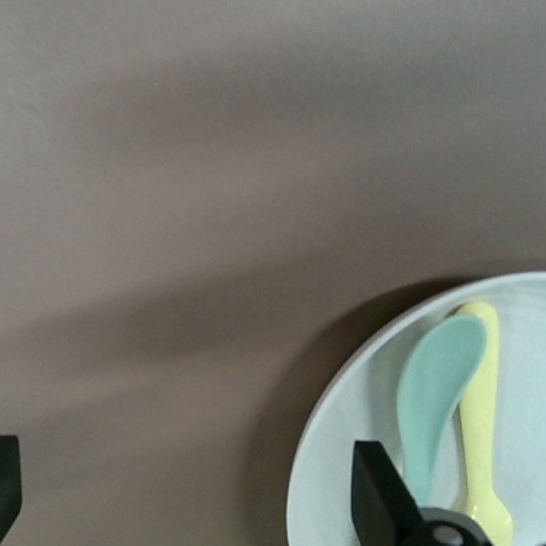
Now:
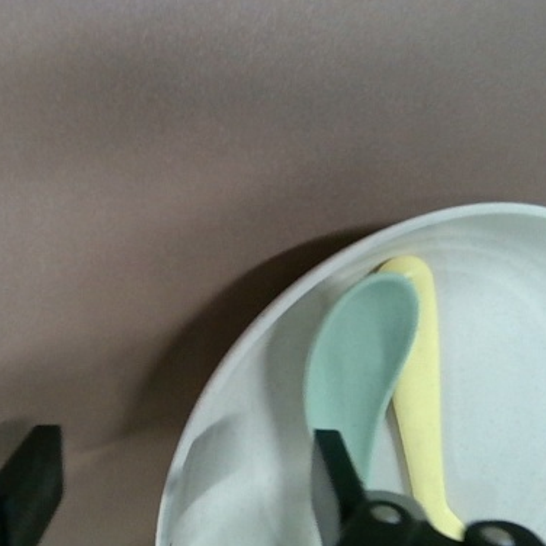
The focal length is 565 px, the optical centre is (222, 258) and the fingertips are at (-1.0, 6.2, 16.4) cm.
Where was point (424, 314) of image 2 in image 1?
[489, 344]
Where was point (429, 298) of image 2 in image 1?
[493, 332]
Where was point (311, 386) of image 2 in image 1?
[401, 389]
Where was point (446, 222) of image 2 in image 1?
[514, 282]
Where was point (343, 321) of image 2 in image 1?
[430, 345]
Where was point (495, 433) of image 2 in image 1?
[536, 440]
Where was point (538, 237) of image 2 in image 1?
out of view
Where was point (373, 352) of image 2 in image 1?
[449, 369]
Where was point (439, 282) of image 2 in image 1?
[502, 321]
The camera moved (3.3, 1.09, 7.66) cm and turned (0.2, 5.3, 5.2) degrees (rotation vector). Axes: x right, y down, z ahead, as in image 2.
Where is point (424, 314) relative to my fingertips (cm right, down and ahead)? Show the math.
In image 1: (489, 344)
Lens distortion: small, but there's too little parallax to triangulate reliably
Depth by eye ~ 18.1 cm
Right of the camera = (x - centre x) * depth / focal length = (424 - 222) * 18.1 / 565 = 6.5 cm
Down from the camera = (y - centre y) * depth / focal length = (314 - 258) * 18.1 / 565 = 1.8 cm
From the fingertips = (right, down, depth) - fingertips = (6.5, 1.8, 18.1) - (-1.0, 6.2, 16.4) = (7.5, -4.4, 1.7) cm
Between the fingers? no
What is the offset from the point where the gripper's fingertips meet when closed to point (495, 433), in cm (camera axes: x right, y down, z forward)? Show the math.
In image 1: (536, 440)
Lens distortion: small
With the camera's turn undone = (536, 440) rotated by (-0.2, -5.3, -5.2) degrees = (485, 408)
Shift in y = 408 - 433 = -25 px
Pixels from centre = 408 - 258 = 150 px
Depth = (focal length * move down - pixels from centre * move ahead) / shift = (565 * 1.09 - 150 * 7.66) / (-25) = (615.85 - 1149) / (-25) = -533.15 / (-25) = 21.3 cm
Right of the camera ~ 10.5 cm
Down from the camera ~ 6.7 cm
From the fingertips = (right, down, depth) - fingertips = (10.5, 6.7, 21.3) - (-1.0, 6.2, 16.4) = (11.5, 0.5, 4.9) cm
Between the fingers? no
